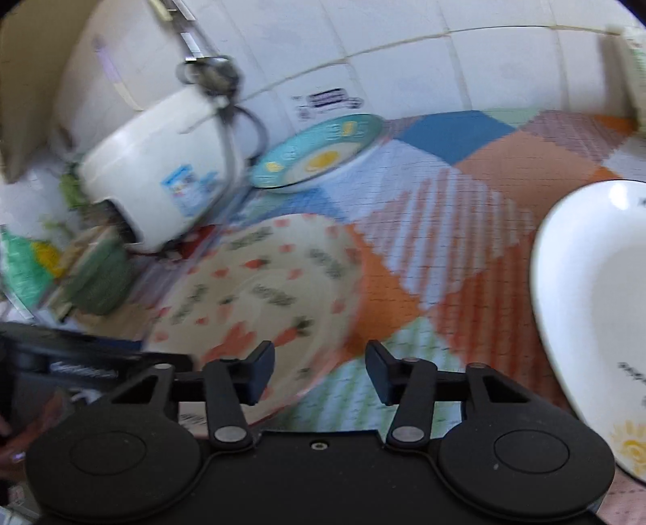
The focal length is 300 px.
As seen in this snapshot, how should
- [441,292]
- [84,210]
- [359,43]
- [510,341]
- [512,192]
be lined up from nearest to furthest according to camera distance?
[510,341]
[441,292]
[512,192]
[359,43]
[84,210]

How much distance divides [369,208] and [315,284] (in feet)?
0.327

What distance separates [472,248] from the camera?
19.0cm

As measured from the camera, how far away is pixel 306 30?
32.0 cm

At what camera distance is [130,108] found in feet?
1.797

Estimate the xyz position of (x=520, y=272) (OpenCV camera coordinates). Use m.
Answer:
(0.129, -0.003, 0.159)

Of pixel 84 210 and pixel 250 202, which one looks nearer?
pixel 250 202

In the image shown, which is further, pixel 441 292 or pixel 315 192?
pixel 315 192

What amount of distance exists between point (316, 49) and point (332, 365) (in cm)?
42.1

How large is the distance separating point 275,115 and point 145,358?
1.474 ft

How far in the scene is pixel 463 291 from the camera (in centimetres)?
17.3

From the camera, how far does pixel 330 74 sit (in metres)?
0.369

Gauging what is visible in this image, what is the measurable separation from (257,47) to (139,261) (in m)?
0.422

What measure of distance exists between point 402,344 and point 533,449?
0.128 m

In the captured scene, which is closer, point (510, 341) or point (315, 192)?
point (510, 341)

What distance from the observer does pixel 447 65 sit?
0.947ft

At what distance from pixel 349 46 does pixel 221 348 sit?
16.11 inches

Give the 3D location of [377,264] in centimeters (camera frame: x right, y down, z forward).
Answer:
(4.5, -1.0, 22.3)

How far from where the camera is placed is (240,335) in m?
0.231

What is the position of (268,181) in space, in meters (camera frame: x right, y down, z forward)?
(-0.068, -0.132, 0.393)

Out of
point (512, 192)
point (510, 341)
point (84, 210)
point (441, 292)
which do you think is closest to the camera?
point (510, 341)

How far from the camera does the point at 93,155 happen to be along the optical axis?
29.4 cm

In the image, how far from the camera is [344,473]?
0.047 m
